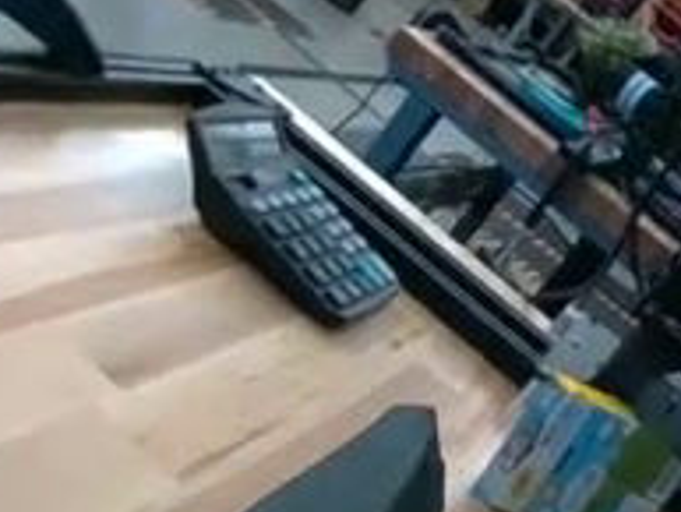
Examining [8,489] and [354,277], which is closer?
[8,489]

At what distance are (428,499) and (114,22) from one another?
403.2 cm

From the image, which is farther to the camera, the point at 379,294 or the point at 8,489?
the point at 379,294

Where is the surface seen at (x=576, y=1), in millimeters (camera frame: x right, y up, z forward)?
(964, 1034, 4568)

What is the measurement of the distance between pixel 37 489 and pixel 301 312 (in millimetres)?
270

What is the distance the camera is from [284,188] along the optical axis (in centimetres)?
71.1

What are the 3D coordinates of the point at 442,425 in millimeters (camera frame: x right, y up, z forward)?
(58, -94, 635)

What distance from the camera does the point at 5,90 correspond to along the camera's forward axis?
63.9 cm

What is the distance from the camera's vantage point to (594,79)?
7.155 feet

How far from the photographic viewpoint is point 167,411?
0.485m

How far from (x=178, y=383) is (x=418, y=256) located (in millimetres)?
335

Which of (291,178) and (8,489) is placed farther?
(291,178)

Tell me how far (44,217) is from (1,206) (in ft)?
0.072

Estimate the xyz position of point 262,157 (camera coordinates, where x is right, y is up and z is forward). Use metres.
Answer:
(-0.044, 0.060, 0.717)

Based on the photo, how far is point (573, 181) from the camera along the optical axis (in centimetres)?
184.9

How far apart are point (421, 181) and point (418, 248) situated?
139.9 cm

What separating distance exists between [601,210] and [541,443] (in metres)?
1.305

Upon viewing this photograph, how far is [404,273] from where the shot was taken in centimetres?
79.6

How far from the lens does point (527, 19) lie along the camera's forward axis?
15.270 ft

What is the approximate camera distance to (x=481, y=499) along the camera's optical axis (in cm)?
58.2

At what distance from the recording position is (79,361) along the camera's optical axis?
477 millimetres
